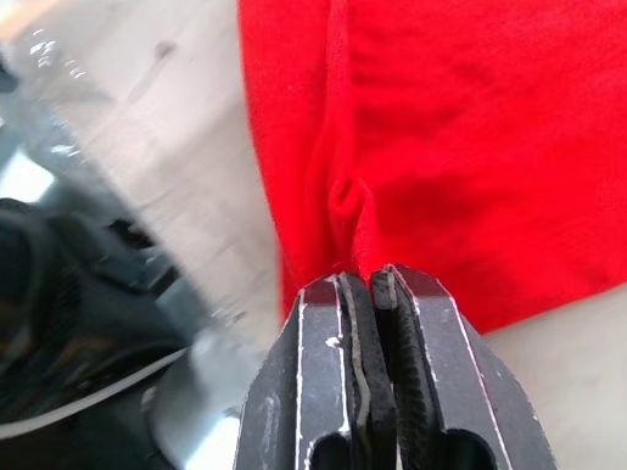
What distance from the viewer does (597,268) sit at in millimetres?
104

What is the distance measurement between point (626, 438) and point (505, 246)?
0.154ft

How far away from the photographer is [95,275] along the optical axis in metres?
0.274

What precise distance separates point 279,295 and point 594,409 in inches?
3.21

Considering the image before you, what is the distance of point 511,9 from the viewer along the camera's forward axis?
134mm

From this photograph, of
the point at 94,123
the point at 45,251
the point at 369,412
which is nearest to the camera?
the point at 369,412

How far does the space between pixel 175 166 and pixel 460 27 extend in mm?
102

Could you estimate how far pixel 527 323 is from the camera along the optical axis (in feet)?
0.345

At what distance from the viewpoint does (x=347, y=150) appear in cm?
12.2

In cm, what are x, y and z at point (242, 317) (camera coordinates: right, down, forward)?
(-2.0, 2.4, 13.8)

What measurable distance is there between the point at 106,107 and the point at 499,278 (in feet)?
0.521

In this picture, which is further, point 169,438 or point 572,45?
point 169,438

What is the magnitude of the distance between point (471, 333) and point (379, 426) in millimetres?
20

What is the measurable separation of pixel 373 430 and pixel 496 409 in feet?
0.053

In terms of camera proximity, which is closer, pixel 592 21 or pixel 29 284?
pixel 592 21

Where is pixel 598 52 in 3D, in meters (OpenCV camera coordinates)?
(0.076, -0.049, 0.124)

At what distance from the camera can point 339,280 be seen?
8.4 cm

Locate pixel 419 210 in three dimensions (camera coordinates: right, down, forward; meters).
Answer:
(0.026, -0.006, 0.117)

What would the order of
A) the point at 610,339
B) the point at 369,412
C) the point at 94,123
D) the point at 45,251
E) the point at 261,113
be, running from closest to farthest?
the point at 369,412 < the point at 610,339 < the point at 261,113 < the point at 94,123 < the point at 45,251

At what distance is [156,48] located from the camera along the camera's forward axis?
188mm

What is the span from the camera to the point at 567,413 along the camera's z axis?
10.3cm

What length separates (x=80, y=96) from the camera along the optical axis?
7.65 inches

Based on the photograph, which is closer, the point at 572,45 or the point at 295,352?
the point at 295,352
